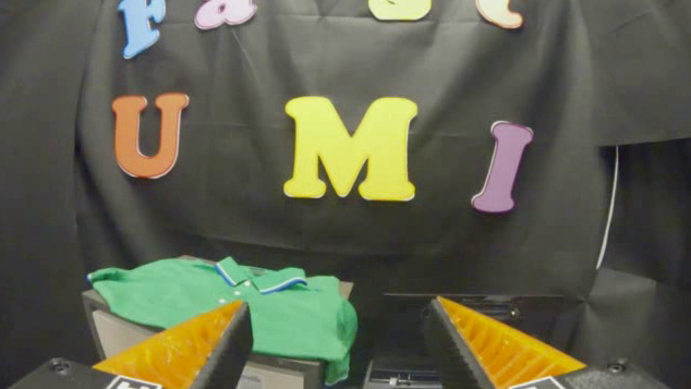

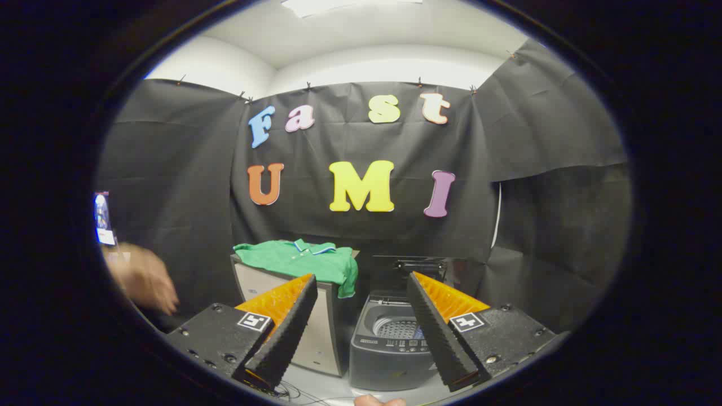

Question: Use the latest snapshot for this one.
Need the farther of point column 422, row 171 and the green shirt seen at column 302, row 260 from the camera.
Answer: point column 422, row 171

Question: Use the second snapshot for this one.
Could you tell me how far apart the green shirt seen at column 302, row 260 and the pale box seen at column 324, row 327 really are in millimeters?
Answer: 265

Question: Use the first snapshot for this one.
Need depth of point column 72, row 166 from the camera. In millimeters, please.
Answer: 992

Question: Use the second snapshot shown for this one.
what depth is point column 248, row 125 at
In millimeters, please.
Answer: 1144

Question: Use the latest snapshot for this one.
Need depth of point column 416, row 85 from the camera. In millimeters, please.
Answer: 961

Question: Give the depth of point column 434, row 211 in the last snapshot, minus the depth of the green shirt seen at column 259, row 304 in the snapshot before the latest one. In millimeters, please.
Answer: 475

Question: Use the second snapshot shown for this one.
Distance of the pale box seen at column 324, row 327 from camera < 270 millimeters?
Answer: No

